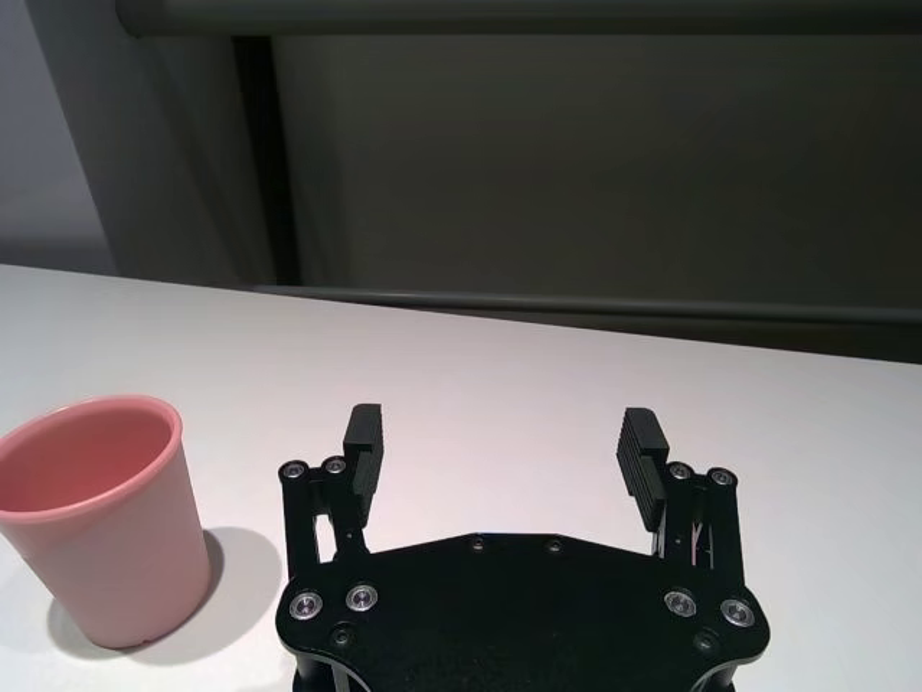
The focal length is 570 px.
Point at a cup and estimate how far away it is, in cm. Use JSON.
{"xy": [100, 512], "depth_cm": 18.8}
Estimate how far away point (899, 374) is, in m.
0.398
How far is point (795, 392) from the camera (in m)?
0.380
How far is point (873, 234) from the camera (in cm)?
86.0
